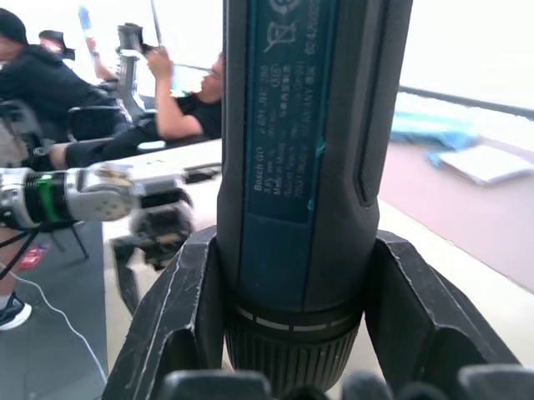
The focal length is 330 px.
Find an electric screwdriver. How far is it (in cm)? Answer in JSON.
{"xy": [314, 64], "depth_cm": 5.6}
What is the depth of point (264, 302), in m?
0.07
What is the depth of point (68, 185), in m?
0.33
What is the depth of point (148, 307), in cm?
6.1
